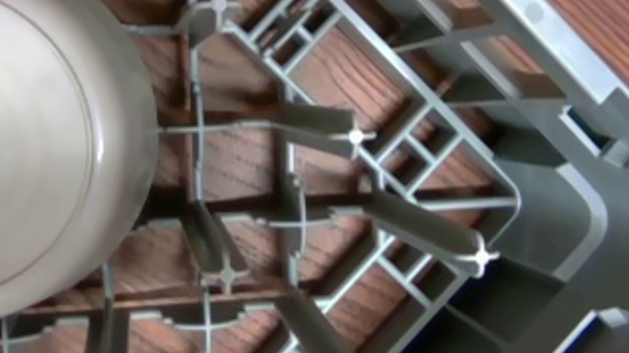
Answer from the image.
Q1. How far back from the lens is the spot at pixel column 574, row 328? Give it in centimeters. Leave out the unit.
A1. 23.0

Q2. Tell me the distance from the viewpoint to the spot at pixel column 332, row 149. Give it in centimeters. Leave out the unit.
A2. 19.7

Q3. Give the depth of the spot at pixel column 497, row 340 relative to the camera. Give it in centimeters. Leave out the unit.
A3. 25.0

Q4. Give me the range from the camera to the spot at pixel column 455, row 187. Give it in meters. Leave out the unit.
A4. 0.291

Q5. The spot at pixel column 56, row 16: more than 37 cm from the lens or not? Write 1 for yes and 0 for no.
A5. 0

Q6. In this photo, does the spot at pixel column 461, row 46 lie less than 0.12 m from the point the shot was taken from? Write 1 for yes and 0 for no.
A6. 0

